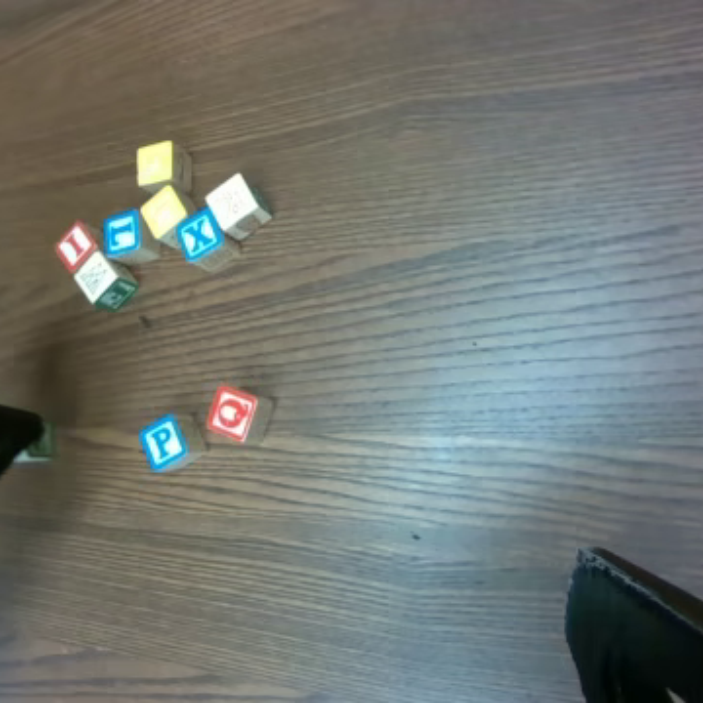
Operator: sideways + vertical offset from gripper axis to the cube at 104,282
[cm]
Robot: Aligning the claw with the cube at 104,282 in the tool frame takes 12 centimetres to the left and 8 centimetres down.
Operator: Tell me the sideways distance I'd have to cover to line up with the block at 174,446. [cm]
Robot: Laterally, the block at 174,446 lies away from the gripper tips by 6 centimetres to the left.
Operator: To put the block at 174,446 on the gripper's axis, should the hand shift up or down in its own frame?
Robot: For pointing at the block at 174,446, the required vertical shift in the gripper's own frame is down.
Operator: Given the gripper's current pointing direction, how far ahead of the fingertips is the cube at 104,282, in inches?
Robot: The along-axis distance from the fingertips to the cube at 104,282 works out to 15 inches.
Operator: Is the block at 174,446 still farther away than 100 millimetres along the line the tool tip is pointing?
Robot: yep
